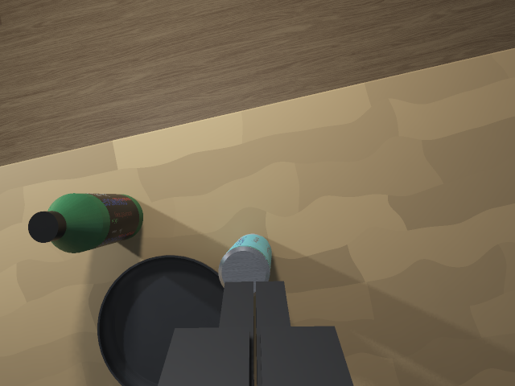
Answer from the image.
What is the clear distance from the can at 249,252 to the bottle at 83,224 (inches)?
5.3 in
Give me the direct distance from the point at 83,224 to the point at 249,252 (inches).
6.9 in
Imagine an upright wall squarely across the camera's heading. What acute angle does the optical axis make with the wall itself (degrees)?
3 degrees
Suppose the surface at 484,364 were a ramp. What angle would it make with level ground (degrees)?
0 degrees
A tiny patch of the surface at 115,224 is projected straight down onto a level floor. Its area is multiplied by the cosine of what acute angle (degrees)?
90 degrees
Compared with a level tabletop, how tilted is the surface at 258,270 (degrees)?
0 degrees
